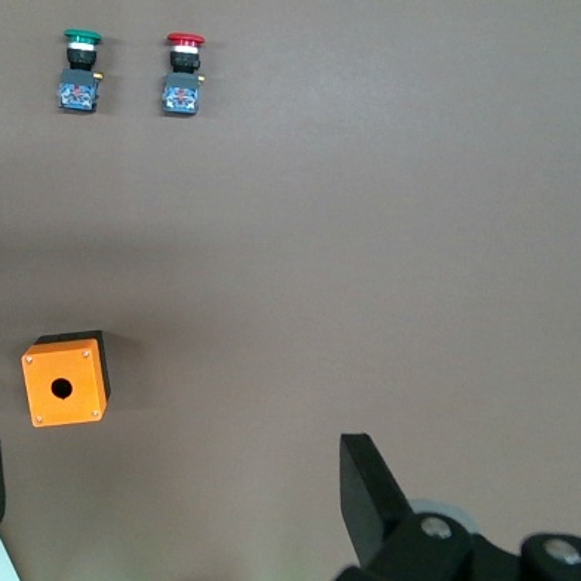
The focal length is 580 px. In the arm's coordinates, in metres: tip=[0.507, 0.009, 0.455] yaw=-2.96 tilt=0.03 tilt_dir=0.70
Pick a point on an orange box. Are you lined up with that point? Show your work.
Orange box: pixel (65, 365)
Spot straight below the gripper: (205, 235)
Gap right in the image ≈ -0.142 m
Gap up in the image ≈ -0.123 m
Image right, in the arm's axes = (cos(yaw), sin(yaw)) = (cos(-2.96), sin(-2.96)) = (-0.984, -0.181)
Image up, in the arm's axes = (-sin(yaw), cos(yaw)) = (0.181, -0.984)
Move = gap right * image right + gap up * image up = -0.142 * (-0.984, -0.181) + (-0.123) * (0.181, -0.984) = (0.117, 0.147) m
New position = tip + move = (0.507, 0.009) + (0.117, 0.147) = (0.624, 0.156) m
Distance to move = sqrt(0.117^2 + 0.147^2) = 0.188 m
Lined up (within 0.02 m)? 0.188 >= 0.02, so no
